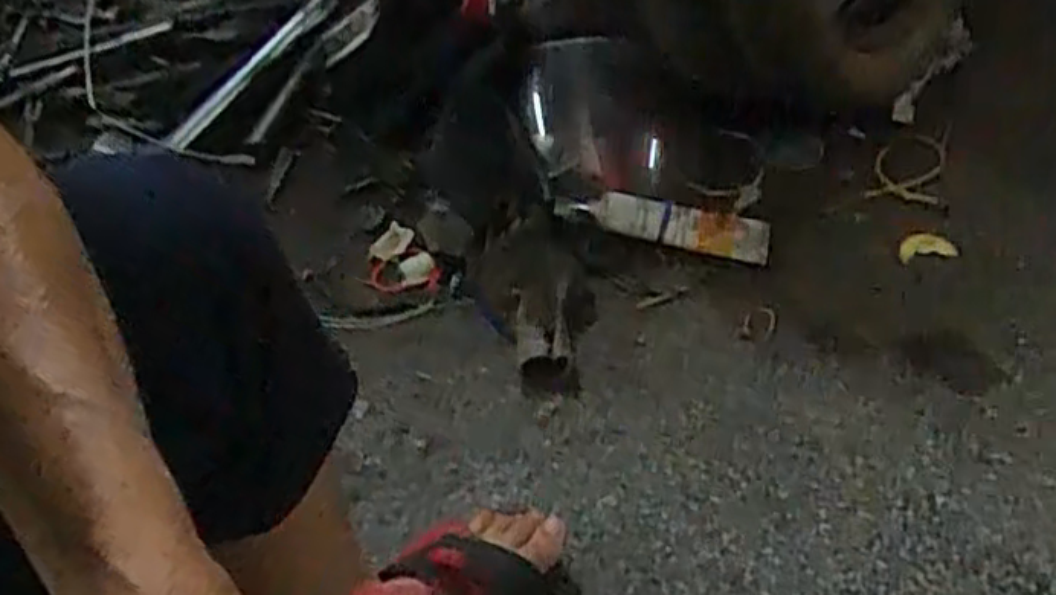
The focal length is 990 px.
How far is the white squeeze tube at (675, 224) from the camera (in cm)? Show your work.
Endpoints: (559, 201), (769, 245)
Physical size: about 20.0 cm
Apparent size = sqrt((769 - 559)^2 + (245 - 201)^2) = 215 px
Depth = focal length * physical size / apparent size = 990 * 20.0 / 215 = 92.1 cm
